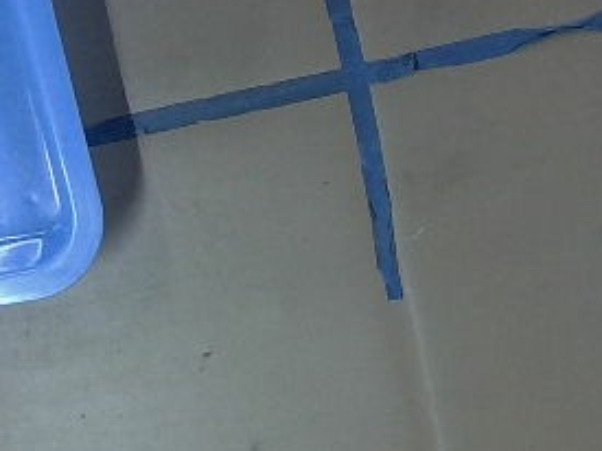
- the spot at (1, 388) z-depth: 485 millimetres
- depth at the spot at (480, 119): 450 millimetres
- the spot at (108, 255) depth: 469 millimetres
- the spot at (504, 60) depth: 444 millimetres
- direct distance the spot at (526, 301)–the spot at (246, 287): 131 millimetres
